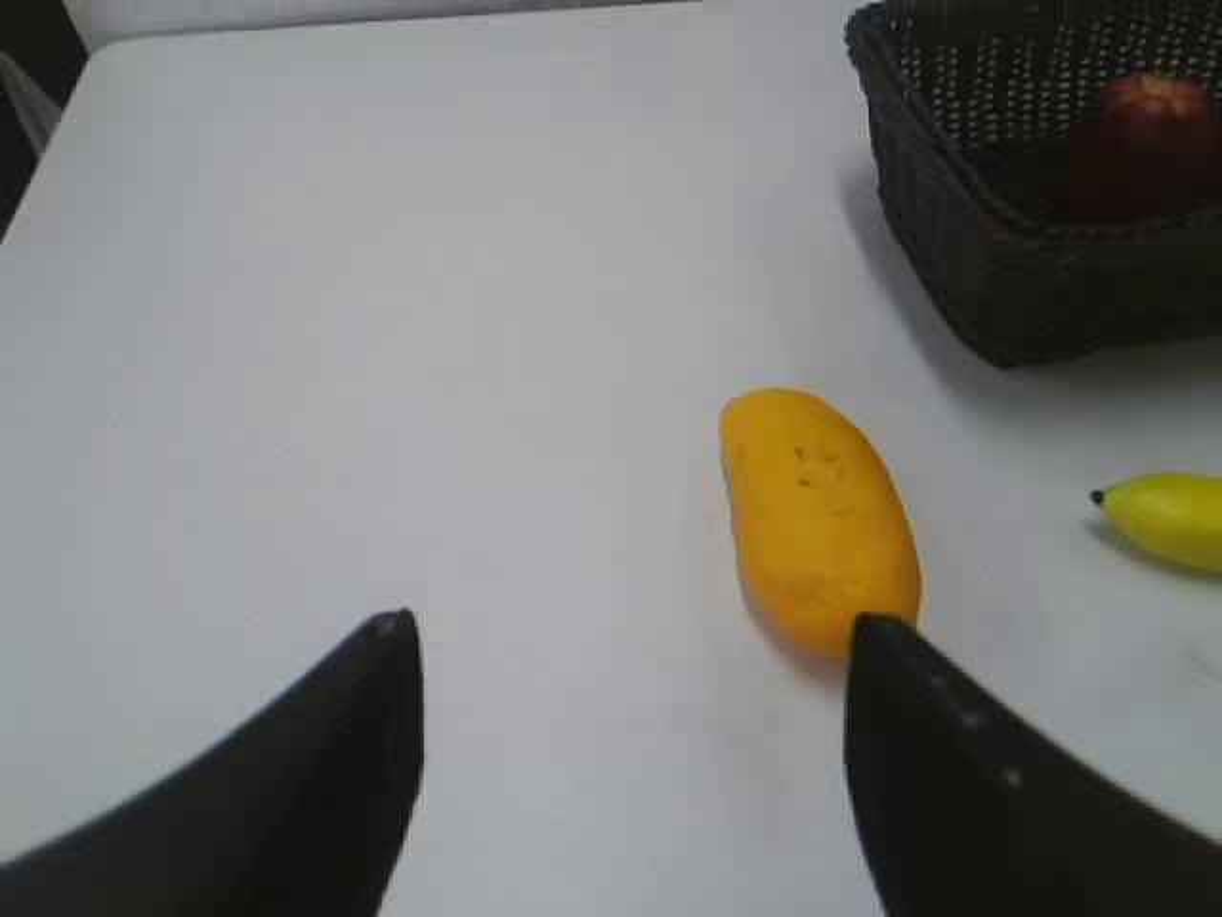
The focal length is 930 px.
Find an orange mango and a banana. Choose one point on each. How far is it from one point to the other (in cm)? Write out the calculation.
Orange mango: at (820, 518), depth ≈ 35.5 cm
Banana: at (1169, 518), depth ≈ 38.4 cm
Offset in the image plane ≈ 14.7 cm
Depth offset = 38.4 - 35.5 = 2.9 cm
Distance = √(offset in the image plane² + depth offset²) = √(14.7² + 2.9²) = 15.0 cm
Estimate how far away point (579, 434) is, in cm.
44.1
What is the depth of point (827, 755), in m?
0.349
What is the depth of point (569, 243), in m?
0.529
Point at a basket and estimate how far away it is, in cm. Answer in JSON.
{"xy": [993, 268], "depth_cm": 42.2}
